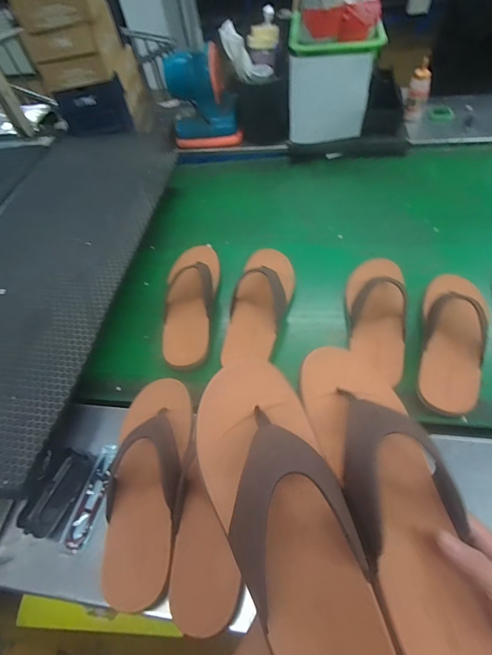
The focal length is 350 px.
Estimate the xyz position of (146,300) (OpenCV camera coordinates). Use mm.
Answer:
(-213, -58, 745)

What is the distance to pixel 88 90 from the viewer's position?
3.070ft

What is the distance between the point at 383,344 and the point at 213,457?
1.199ft

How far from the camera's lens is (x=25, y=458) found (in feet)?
1.585

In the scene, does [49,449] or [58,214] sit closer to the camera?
[49,449]

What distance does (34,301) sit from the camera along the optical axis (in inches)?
25.63

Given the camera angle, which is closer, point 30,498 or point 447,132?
point 30,498

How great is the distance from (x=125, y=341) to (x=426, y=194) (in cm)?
72.4

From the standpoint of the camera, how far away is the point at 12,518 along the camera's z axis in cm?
49.1

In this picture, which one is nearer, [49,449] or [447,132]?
[49,449]

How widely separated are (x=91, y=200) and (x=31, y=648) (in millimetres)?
1252

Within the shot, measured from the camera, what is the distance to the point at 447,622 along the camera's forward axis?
0.269 m

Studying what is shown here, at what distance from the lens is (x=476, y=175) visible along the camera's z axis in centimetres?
80.9

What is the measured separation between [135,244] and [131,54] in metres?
0.818

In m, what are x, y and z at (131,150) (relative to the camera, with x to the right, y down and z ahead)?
(-0.303, -0.469, 0.922)

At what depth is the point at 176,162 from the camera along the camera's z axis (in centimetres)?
88.6

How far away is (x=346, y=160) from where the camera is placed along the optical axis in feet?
2.935

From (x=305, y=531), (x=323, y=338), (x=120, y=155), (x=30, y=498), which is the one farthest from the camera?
(x=120, y=155)

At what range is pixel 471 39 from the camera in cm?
104.8

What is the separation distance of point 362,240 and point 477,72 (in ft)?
2.811

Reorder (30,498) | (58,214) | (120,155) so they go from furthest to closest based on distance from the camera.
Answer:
(120,155), (58,214), (30,498)

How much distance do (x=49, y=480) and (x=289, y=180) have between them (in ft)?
2.605

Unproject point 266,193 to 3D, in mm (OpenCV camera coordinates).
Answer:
(49, -328, 853)
